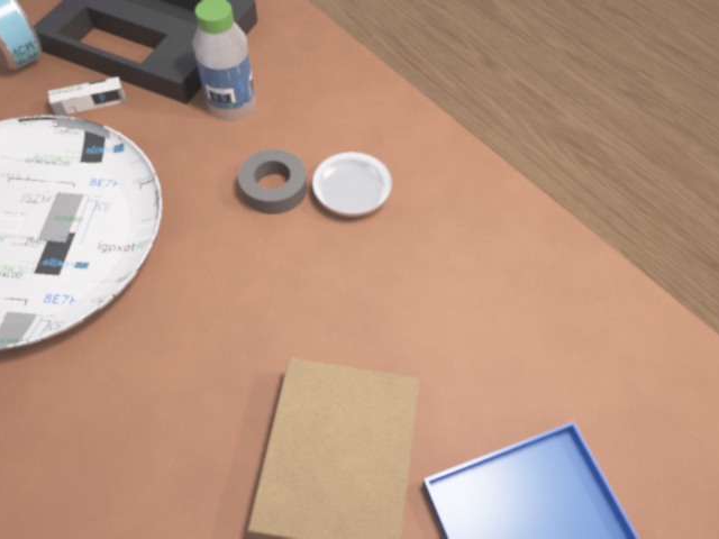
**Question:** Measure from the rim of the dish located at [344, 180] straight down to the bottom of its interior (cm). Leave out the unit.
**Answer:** 1

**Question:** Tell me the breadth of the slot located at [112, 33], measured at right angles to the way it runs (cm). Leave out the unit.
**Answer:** 5

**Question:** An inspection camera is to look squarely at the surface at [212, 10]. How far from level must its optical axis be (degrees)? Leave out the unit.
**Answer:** 90

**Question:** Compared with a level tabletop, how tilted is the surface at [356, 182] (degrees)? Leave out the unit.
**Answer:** 0

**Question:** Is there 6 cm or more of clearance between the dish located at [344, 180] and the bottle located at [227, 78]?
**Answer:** Yep.

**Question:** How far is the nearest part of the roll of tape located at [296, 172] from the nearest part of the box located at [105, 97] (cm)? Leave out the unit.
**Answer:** 15

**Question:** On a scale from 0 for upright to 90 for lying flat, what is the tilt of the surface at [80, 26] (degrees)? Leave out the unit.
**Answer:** 0

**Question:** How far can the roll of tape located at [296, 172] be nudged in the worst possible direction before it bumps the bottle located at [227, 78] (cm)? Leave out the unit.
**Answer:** 6

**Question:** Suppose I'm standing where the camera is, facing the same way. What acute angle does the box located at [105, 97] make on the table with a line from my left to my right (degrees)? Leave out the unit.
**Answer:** 19

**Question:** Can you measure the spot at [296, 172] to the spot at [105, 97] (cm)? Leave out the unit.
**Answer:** 21

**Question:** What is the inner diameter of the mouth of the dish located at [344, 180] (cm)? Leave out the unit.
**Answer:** 7

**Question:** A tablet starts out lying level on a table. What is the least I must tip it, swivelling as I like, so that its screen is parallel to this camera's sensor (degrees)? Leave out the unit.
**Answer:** 32

